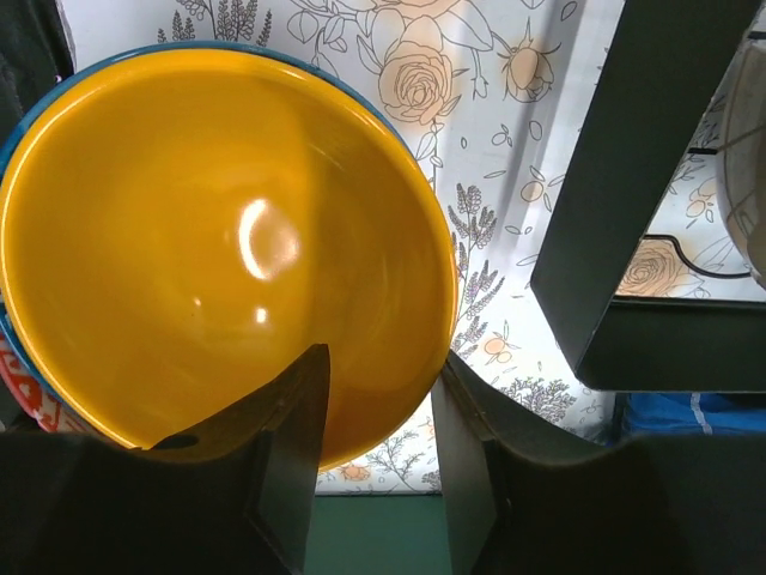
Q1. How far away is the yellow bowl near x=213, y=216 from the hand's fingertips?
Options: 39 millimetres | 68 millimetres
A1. 68 millimetres

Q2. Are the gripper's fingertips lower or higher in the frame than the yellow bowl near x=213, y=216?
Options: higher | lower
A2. lower

